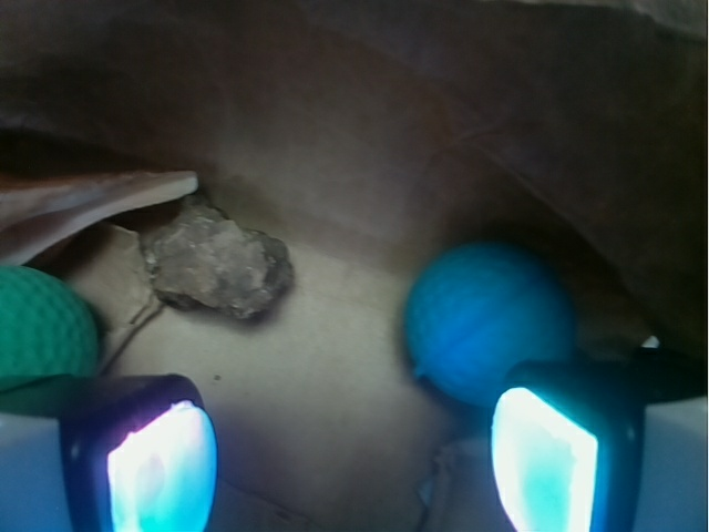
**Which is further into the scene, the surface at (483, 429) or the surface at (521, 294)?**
The farther one is the surface at (483, 429).

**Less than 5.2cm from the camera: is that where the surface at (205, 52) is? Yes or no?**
no

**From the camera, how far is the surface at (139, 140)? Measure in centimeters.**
Estimated at 10.0cm.

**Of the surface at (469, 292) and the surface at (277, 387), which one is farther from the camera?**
The surface at (277, 387) is more distant.

